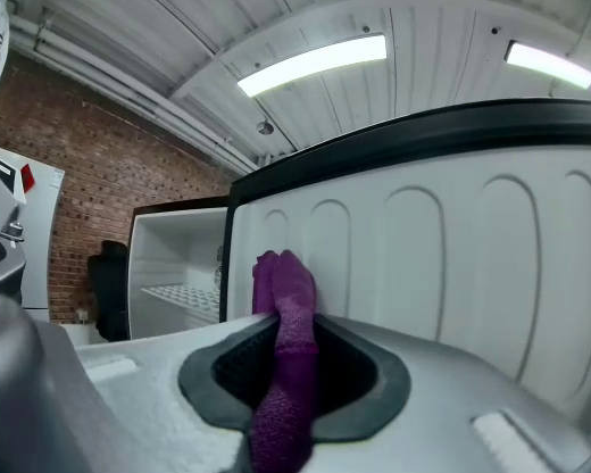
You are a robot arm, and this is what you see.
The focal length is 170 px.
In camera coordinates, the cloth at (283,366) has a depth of 89 millimetres.
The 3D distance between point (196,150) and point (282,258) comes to 2430 millimetres.
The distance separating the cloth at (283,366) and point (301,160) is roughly 149 millimetres.
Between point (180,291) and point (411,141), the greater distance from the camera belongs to point (180,291).
